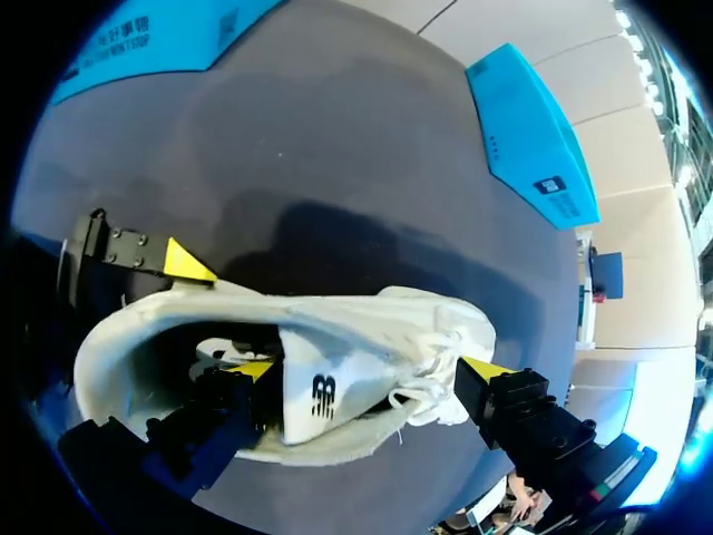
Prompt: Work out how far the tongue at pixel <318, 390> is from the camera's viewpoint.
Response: The camera is 3.4 in from the tongue at pixel <318, 390>.

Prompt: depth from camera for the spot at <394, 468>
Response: Estimated at 7.9 in.

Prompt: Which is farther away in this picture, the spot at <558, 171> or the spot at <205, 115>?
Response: That would be the spot at <558, 171>.

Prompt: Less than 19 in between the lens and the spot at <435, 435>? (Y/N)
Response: Y

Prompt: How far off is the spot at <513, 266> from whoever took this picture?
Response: Estimated at 12.8 in.

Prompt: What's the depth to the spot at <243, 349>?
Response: About 4.4 in.

